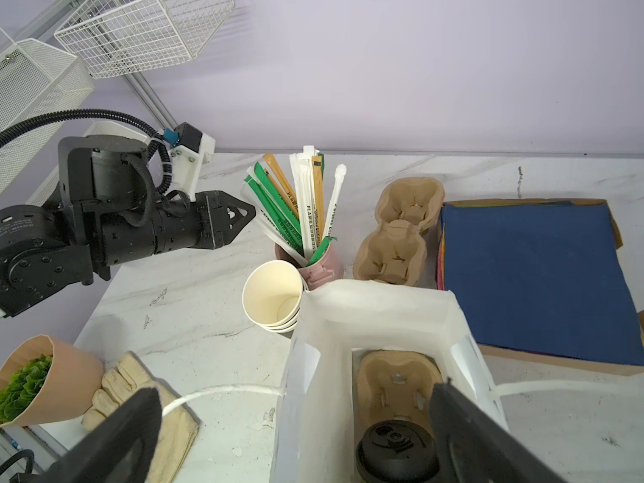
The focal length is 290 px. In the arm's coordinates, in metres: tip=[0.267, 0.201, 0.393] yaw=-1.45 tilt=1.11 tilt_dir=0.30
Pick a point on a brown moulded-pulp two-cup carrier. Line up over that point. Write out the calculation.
Brown moulded-pulp two-cup carrier: pixel (396, 382)
Spot straight below the gripper: (375, 439)
Offset right in the image ≈ 0.028 m
Offset up in the image ≈ 0.066 m
Image right, in the arm's axes = (cos(yaw), sin(yaw)) = (cos(-1.45), sin(-1.45)) = (0.121, -0.993)
Image up, in the arm's axes = (-sin(yaw), cos(yaw)) = (0.993, 0.121)
Move = offset right × image right + offset up × image up = 0.028 × (0.121, -0.993) + 0.066 × (0.993, 0.121) = (0.069, -0.020) m
New position = tip + move = (0.267, 0.201) + (0.069, -0.020) = (0.336, 0.181) m
Length of the move = √(0.069² + (-0.020)²) = 0.072 m
Lined up to begin with (within 0.02 m)? 0.072 ≥ 0.02, so no
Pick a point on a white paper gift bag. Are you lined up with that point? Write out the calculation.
White paper gift bag: pixel (374, 294)
Spot straight below the gripper: (375, 439)
Offset right in the image ≈ 0.027 m
Offset up in the image ≈ 0.084 m
Image right, in the arm's axes = (cos(yaw), sin(yaw)) = (cos(-1.45), sin(-1.45)) = (0.121, -0.993)
Image up, in the arm's axes = (-sin(yaw), cos(yaw)) = (0.993, 0.121)
Move = offset right × image right + offset up × image up = 0.027 × (0.121, -0.993) + 0.084 × (0.993, 0.121) = (0.087, -0.017) m
New position = tip + move = (0.267, 0.201) + (0.087, -0.017) = (0.354, 0.184) m
Length of the move = √(0.087² + (-0.017)²) = 0.089 m
Lined up (within 0.02 m)? 0.089 ≥ 0.02, so no
